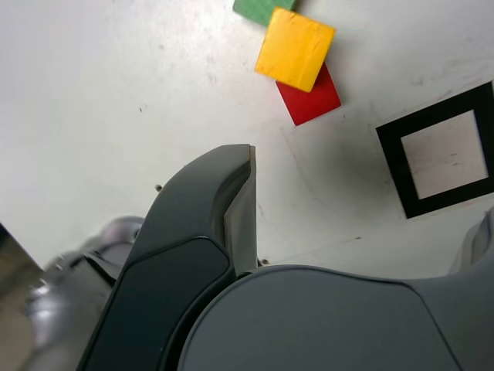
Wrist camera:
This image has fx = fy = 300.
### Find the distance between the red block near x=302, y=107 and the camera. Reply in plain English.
The z-distance from the camera to the red block near x=302, y=107 is 26.3 cm.

